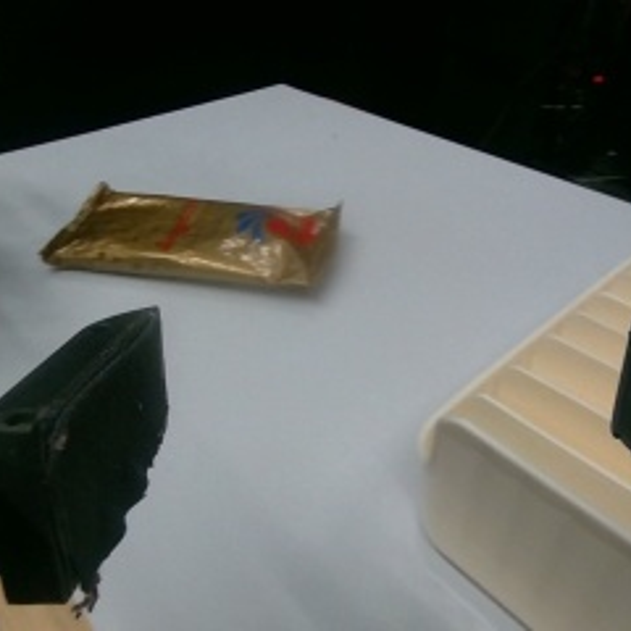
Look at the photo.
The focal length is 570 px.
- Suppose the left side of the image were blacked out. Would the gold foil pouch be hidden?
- yes
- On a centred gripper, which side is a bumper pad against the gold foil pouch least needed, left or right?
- right
